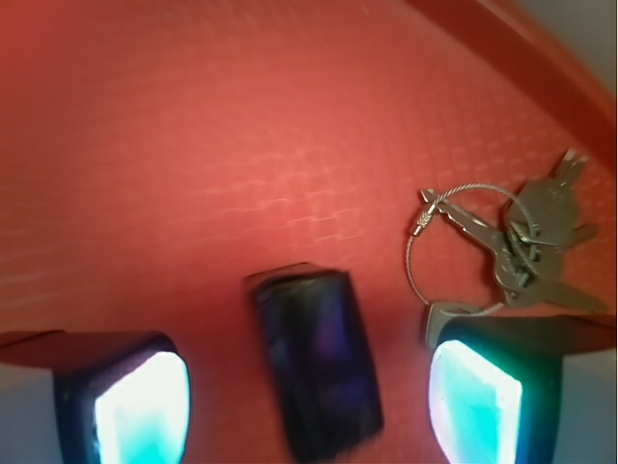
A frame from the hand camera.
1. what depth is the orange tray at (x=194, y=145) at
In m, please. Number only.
0.121
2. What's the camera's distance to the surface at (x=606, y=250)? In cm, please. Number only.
14.9
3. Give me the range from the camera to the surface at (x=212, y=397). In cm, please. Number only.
12.3
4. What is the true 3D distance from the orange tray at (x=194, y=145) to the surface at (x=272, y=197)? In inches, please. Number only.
1.4
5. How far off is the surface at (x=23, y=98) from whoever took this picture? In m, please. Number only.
0.112
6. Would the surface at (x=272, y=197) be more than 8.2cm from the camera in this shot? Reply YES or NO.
YES.
